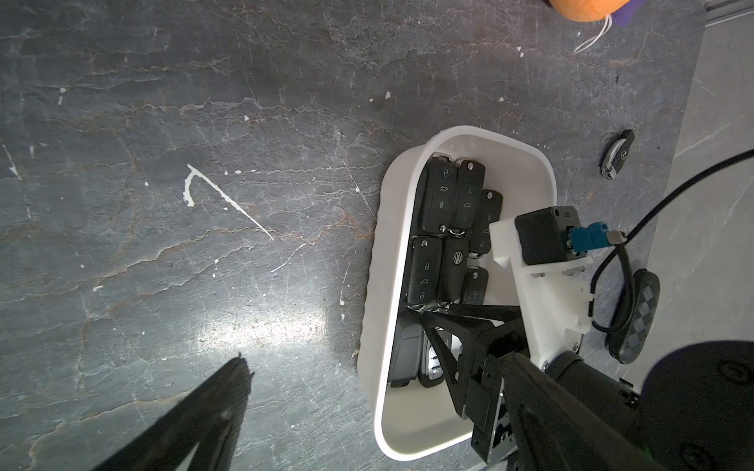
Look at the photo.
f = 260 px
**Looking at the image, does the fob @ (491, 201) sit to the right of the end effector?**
Yes.

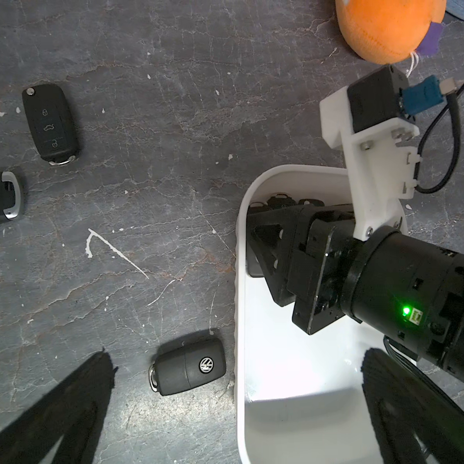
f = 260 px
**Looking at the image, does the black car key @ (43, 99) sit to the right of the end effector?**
No.

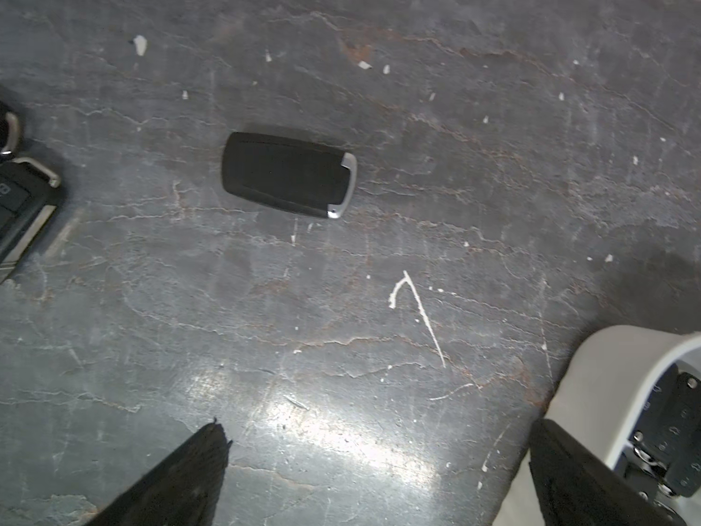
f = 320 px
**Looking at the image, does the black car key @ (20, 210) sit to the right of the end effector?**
No.

